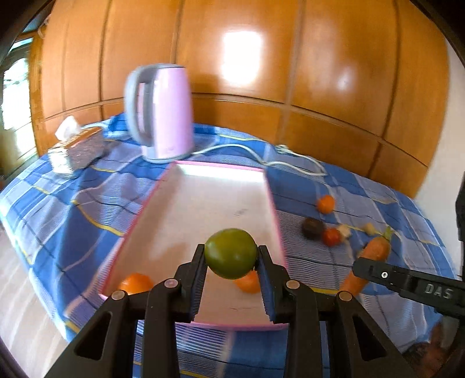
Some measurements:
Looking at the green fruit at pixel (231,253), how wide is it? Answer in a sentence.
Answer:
The green fruit at pixel (231,253) is approximately 3.2 cm in width.
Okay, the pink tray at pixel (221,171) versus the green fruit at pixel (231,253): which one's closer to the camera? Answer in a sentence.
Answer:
Between the pink tray at pixel (221,171) and the green fruit at pixel (231,253), the one closer to the camera is the green fruit.
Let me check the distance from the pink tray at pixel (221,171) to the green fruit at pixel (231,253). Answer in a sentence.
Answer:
Taking depth into account, the pink tray at pixel (221,171) and the green fruit at pixel (231,253) are 27.7 cm apart.
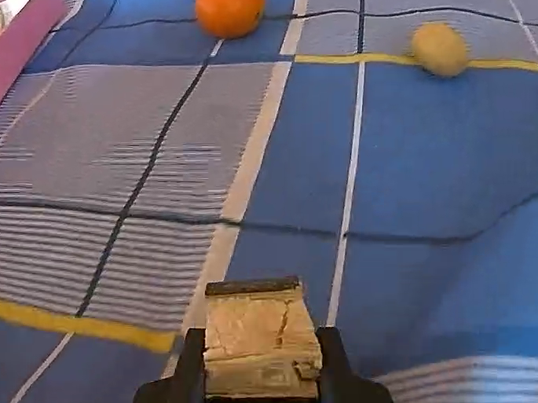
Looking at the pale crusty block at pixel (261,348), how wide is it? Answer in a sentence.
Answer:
The pale crusty block at pixel (261,348) is approximately 2.5 cm in width.
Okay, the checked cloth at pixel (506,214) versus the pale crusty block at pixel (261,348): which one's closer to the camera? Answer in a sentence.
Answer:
Between the checked cloth at pixel (506,214) and the pale crusty block at pixel (261,348), the one closer to the camera is the pale crusty block.
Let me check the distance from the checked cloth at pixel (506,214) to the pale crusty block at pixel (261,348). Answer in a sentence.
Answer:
Taking depth into account, the checked cloth at pixel (506,214) and the pale crusty block at pixel (261,348) are 9.2 cm apart.
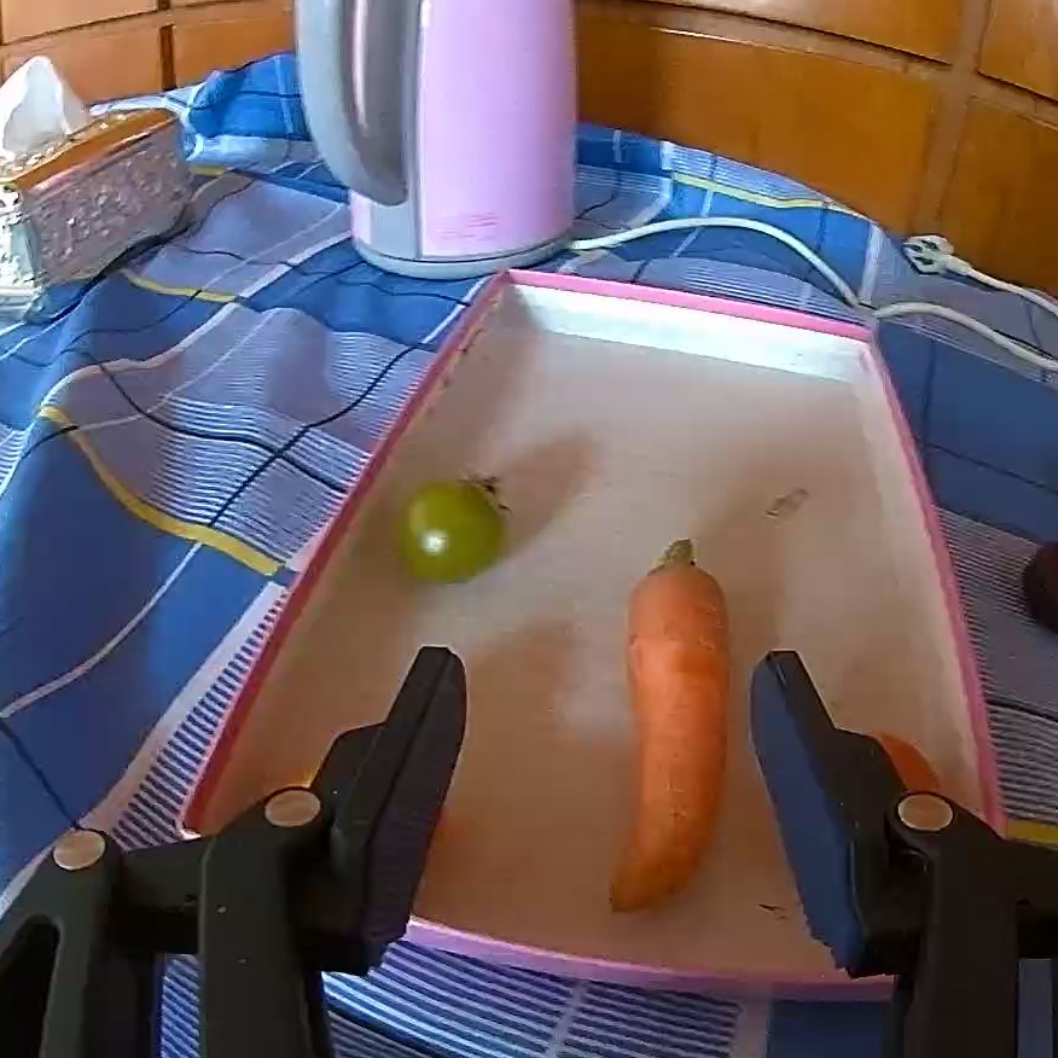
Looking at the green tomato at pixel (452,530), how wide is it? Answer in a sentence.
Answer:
The green tomato at pixel (452,530) is approximately 3.3 cm in width.
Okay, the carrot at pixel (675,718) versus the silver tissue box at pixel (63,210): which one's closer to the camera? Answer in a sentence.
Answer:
Between the carrot at pixel (675,718) and the silver tissue box at pixel (63,210), the one closer to the camera is the carrot.
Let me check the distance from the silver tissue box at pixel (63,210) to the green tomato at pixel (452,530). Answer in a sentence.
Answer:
Taking depth into account, the silver tissue box at pixel (63,210) and the green tomato at pixel (452,530) are 36.4 cm apart.
